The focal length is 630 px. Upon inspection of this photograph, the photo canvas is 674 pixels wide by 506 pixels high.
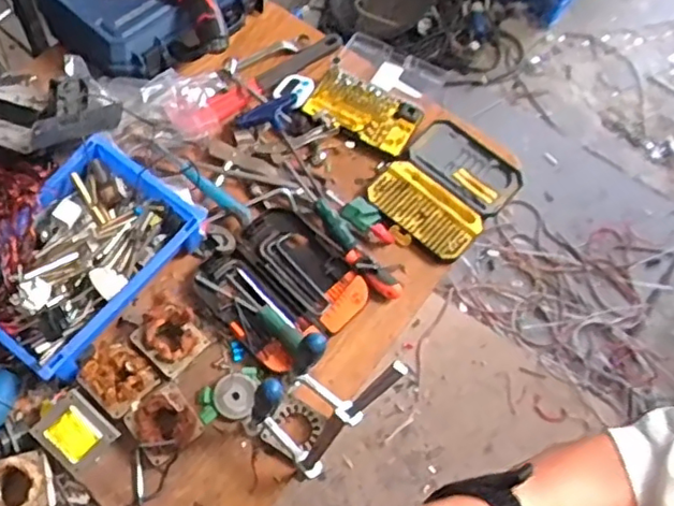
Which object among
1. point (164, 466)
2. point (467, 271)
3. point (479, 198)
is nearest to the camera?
point (164, 466)

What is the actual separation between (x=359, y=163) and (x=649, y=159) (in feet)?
6.514

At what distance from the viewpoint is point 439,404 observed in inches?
67.14

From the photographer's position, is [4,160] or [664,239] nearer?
[4,160]

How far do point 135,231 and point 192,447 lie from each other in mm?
311

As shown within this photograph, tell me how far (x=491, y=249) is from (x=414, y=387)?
1.880ft

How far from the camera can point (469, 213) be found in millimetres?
1090

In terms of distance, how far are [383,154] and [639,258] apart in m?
1.499

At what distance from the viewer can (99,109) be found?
1009 millimetres

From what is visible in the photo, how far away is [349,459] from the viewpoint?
1585mm

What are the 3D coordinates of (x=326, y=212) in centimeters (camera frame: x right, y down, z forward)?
(-1.8, -6.6, 103.0)

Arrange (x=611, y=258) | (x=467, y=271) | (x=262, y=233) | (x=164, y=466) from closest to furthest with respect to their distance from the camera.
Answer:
1. (x=164, y=466)
2. (x=262, y=233)
3. (x=467, y=271)
4. (x=611, y=258)

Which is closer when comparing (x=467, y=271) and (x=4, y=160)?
(x=4, y=160)

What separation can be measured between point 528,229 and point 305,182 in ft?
4.300

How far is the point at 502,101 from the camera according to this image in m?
2.472

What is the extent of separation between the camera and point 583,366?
1.893 meters

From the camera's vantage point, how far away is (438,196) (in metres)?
1.090

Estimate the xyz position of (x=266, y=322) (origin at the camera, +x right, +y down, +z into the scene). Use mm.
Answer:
(-104, 103, 919)

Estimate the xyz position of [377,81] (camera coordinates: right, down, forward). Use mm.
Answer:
(74, -326, 1223)

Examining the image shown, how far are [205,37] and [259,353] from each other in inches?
21.22

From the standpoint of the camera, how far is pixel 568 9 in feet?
8.371

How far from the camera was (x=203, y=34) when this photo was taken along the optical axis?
3.446 feet

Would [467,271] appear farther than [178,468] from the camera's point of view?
Yes
